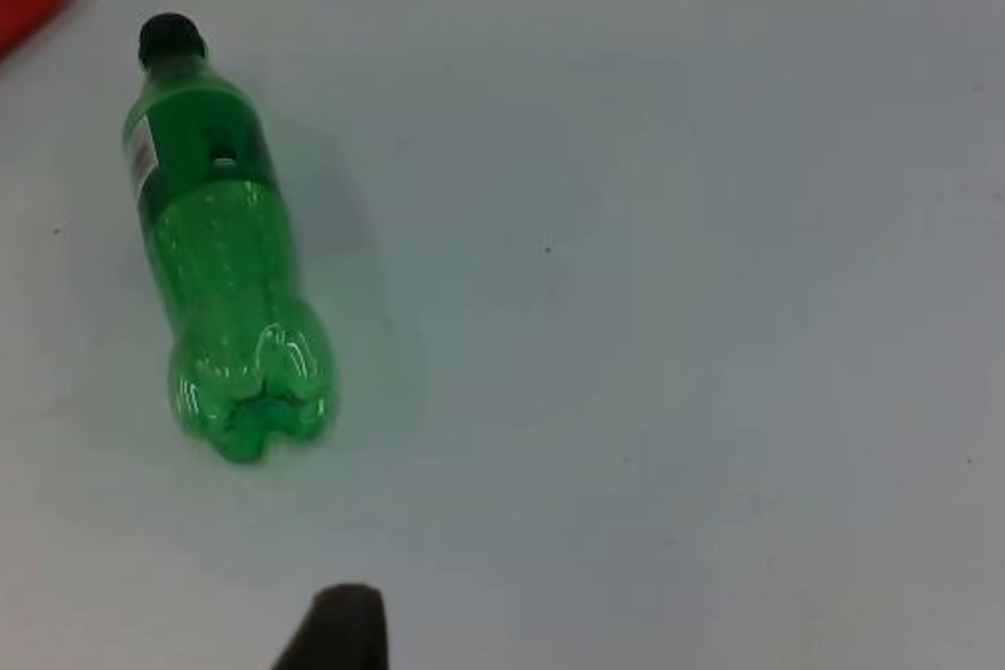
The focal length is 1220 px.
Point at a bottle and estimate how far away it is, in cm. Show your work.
Position in the image: (251, 368)
Edges: (146, 248), (287, 222)
Span in the image = √((287 − 146)² + (248 − 222)²) = 143 px
True span ≈ 5.5 cm
Depth = focal length × true span ÷ span in the image = 1220 × 5.5 ÷ 143 = 46.9 cm
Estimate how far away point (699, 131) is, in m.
0.576
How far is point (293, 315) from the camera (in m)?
0.446
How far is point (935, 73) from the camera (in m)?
0.595
